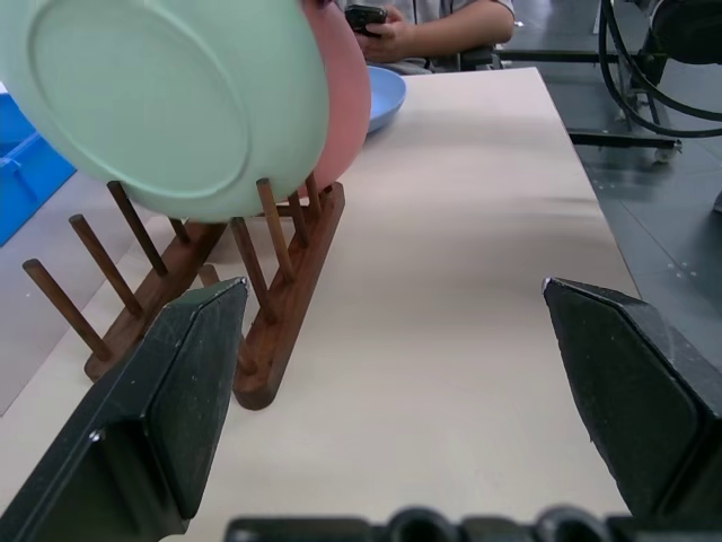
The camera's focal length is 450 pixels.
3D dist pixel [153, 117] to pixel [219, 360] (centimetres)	22.0
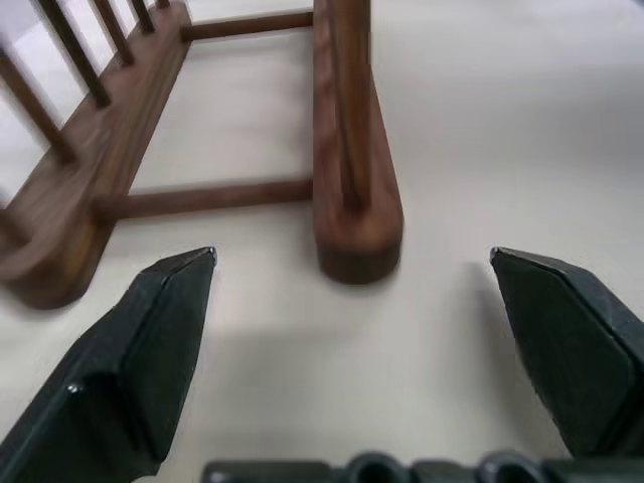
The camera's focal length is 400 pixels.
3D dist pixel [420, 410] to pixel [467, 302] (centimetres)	3.4
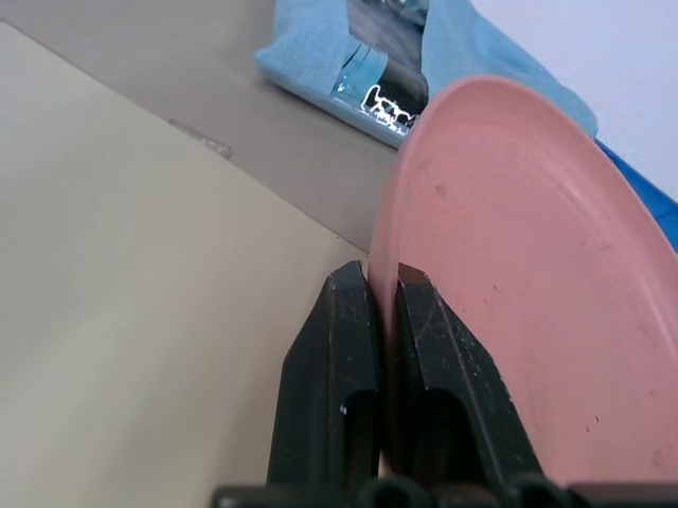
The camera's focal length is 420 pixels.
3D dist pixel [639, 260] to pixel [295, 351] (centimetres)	20.7
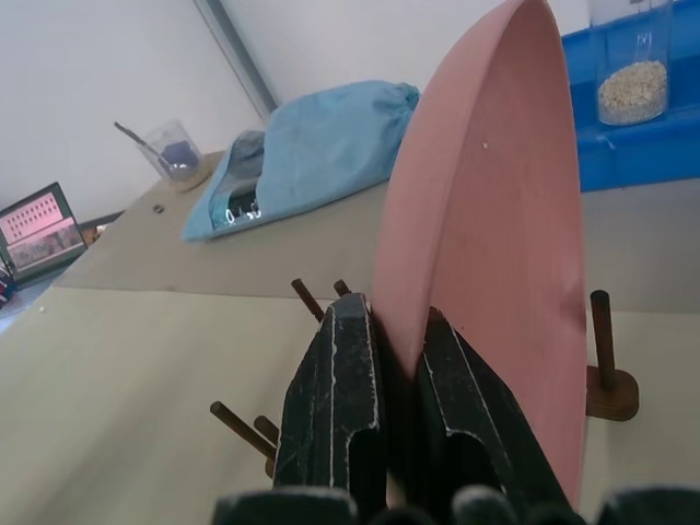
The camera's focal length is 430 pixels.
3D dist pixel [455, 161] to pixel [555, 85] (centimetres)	11.4
